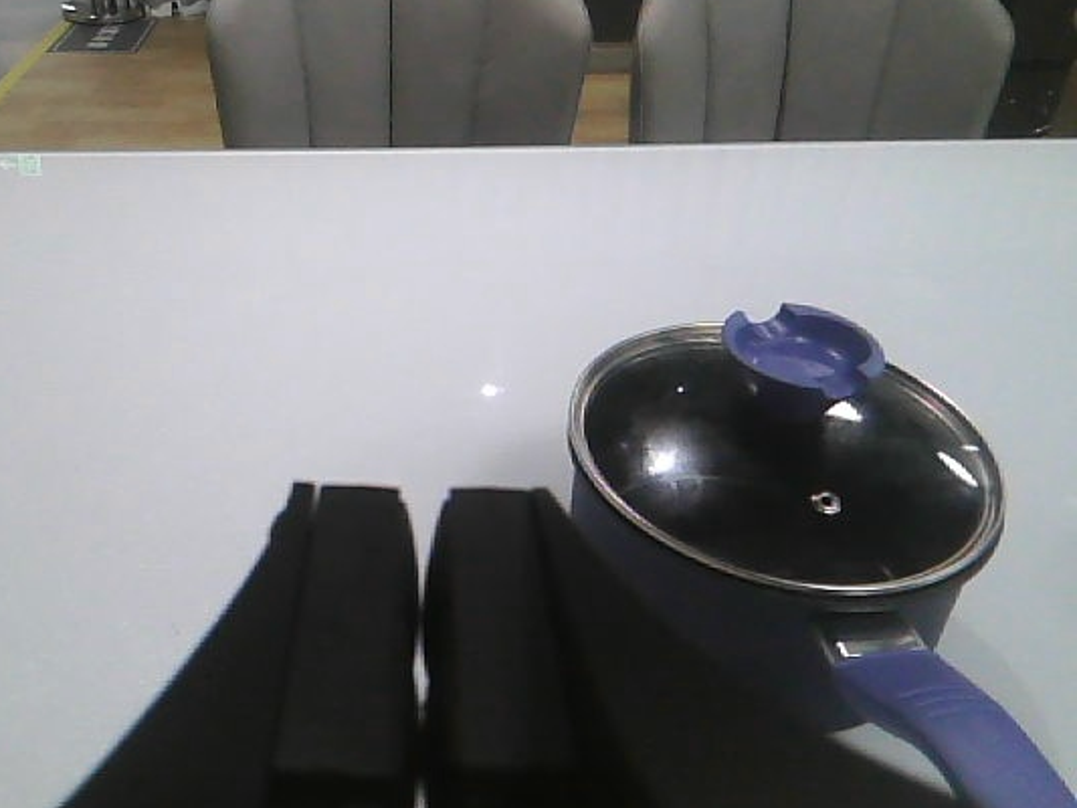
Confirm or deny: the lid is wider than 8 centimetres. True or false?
True
